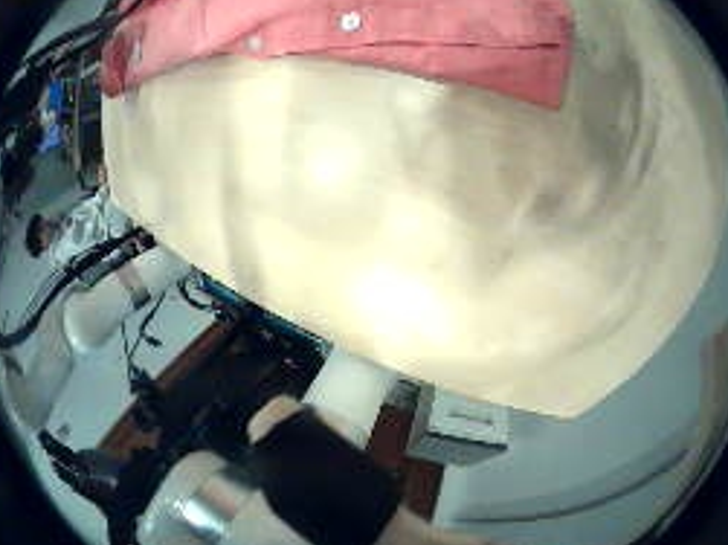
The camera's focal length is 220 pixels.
Given the point at 436,326 and the point at 436,195, return the one closer to the camera.
point at 436,195

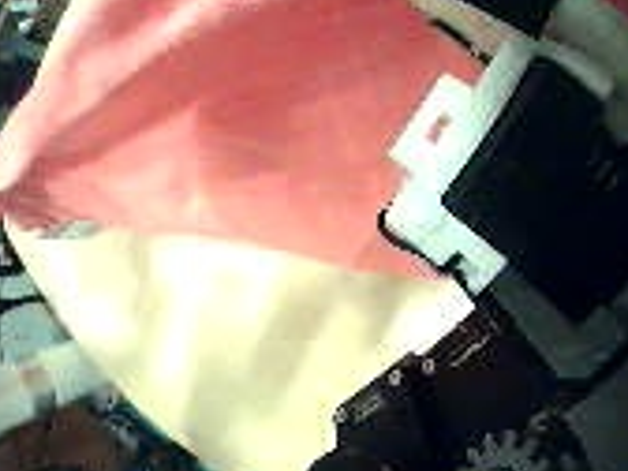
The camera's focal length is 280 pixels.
Given the point at 263,420 and the point at 349,274, return the one closer to the camera.
point at 349,274

